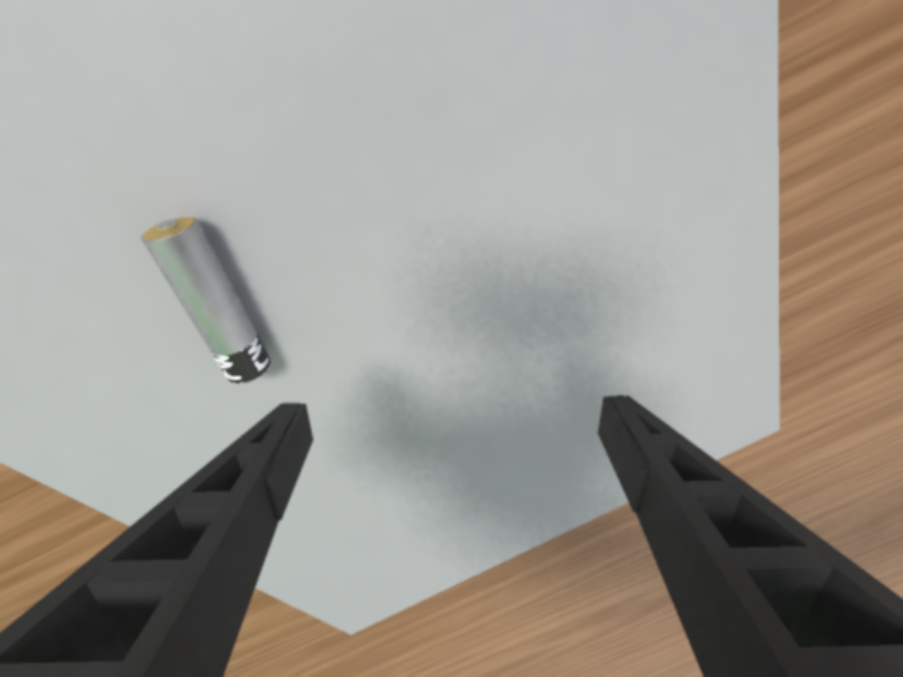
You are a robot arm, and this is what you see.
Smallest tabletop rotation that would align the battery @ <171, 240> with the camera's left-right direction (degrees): 81
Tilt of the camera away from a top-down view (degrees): 38
